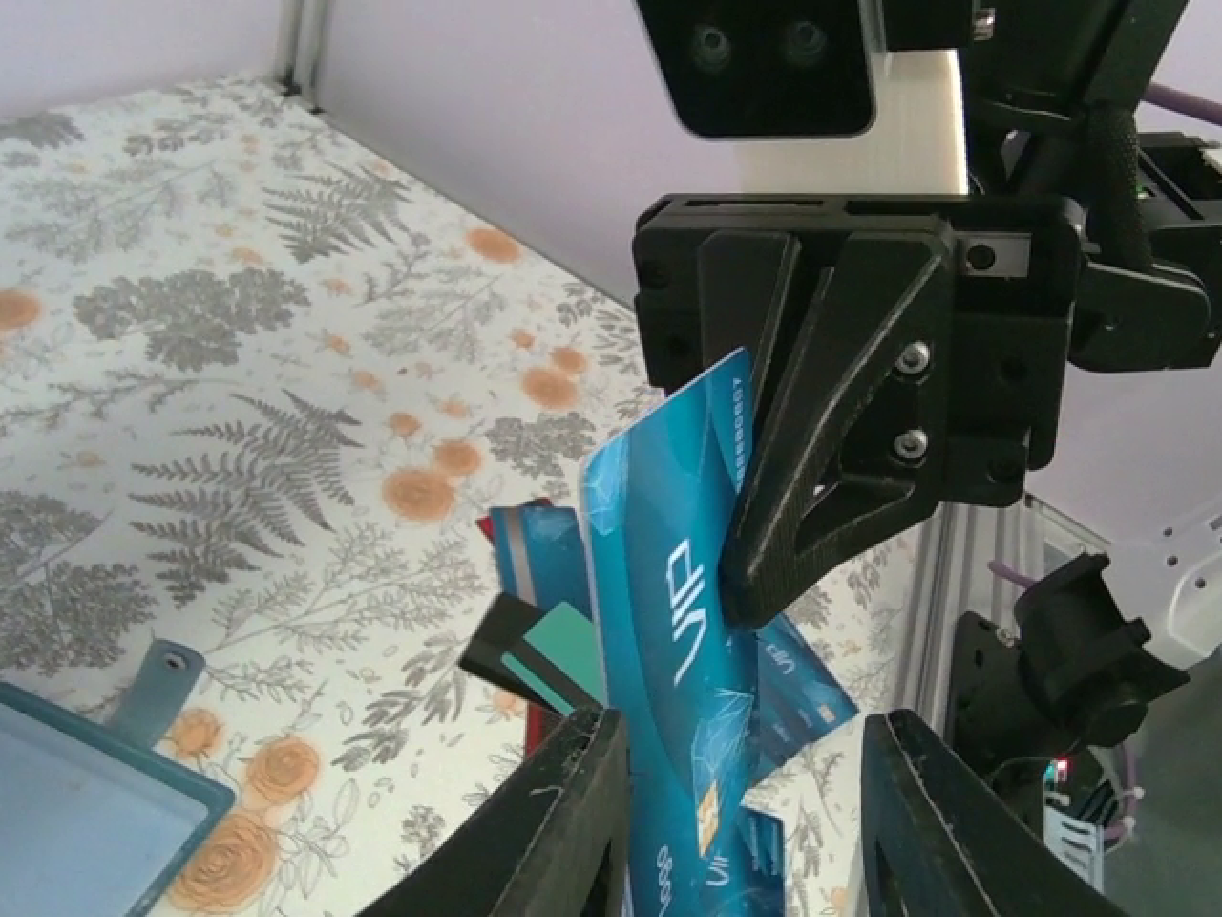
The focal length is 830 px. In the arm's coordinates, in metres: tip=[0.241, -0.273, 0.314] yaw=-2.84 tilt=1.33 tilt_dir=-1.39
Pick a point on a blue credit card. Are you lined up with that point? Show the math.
Blue credit card: pixel (665, 476)
Going straight down, the gripper lands at: (635, 881)
Error right in the image ~ -0.016 m (measured in the arm's xy plane; from this camera angle, the point appears right of the landing spot)
Error up in the image ~ 0.034 m
Image right, in the arm's axes = (cos(yaw), sin(yaw)) = (cos(-2.84), sin(-2.84)) = (-0.955, -0.297)
Image up, in the arm's axes = (-sin(yaw), cos(yaw)) = (0.297, -0.955)
Move = error right * image right + error up * image up = -0.016 * (-0.955, -0.297) + 0.034 * (0.297, -0.955) = (0.025, -0.028) m
Target = tip + move = (0.241, -0.273) + (0.025, -0.028) = (0.266, -0.301) m
Distance to move = sqrt(0.025**2 + (-0.028)**2) = 0.038 m
Lined up (within 0.02 m)? 0.038 >= 0.02, so no
